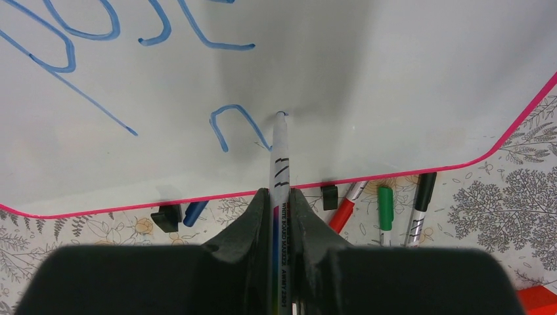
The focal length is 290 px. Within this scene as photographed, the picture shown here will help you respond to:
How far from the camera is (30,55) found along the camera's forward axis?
13.8cm

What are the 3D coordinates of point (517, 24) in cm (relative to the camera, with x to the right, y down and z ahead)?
(11.8, -6.8, 14.1)

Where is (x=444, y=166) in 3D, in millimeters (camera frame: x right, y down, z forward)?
(142, 5, 246)

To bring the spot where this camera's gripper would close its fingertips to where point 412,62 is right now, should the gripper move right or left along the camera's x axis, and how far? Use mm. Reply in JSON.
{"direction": "right", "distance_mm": 73}

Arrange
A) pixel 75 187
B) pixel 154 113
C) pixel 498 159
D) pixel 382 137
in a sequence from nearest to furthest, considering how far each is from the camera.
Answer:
pixel 154 113 < pixel 382 137 < pixel 75 187 < pixel 498 159

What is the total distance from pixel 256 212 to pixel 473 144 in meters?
0.200

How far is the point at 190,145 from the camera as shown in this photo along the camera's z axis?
20.3cm

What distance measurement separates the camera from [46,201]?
0.823 feet

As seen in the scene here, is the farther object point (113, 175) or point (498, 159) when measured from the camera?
point (498, 159)

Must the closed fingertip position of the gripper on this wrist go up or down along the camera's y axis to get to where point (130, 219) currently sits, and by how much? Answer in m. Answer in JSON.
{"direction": "down", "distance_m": 0.042}

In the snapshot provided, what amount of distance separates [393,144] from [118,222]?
27.3 centimetres

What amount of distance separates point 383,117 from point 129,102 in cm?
16.1

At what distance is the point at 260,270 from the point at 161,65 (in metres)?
0.113

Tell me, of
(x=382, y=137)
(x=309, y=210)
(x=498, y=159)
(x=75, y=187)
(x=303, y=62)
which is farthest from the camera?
(x=498, y=159)

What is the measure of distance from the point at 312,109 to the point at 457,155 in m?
0.140

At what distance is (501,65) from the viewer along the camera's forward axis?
16.0cm

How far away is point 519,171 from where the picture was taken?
26.2 centimetres

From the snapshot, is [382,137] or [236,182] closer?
[382,137]

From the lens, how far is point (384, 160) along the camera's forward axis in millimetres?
233

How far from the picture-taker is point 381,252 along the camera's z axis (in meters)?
0.033

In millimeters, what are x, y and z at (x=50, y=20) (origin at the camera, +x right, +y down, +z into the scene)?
(-103, -63, 125)

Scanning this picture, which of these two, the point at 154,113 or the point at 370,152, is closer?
the point at 154,113

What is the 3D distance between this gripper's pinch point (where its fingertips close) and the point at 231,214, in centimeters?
14.5

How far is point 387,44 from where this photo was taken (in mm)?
146

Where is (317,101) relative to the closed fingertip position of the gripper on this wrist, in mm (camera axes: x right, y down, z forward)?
(23, -55, 27)

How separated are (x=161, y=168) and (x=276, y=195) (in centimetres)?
13.5

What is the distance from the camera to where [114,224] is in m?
0.289
